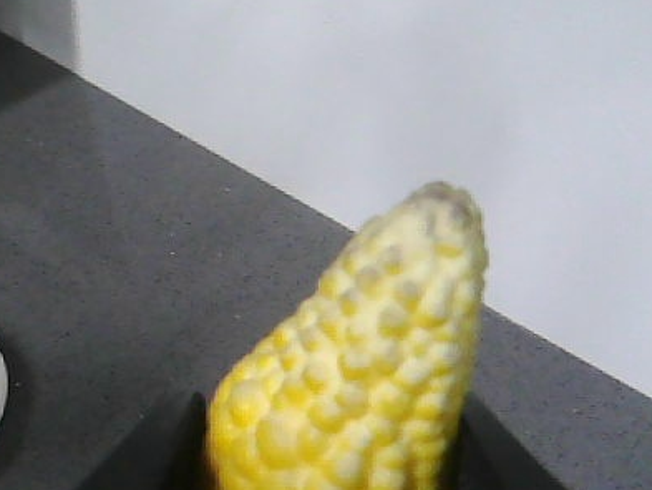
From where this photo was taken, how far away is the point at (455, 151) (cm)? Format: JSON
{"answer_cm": 68}
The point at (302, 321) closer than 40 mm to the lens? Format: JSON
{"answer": false}
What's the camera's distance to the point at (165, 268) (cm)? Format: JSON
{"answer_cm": 75}
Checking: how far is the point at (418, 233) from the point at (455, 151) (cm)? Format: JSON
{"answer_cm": 59}
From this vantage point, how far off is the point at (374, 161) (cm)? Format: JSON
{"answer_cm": 74}
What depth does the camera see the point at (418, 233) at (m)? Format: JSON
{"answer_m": 0.10}
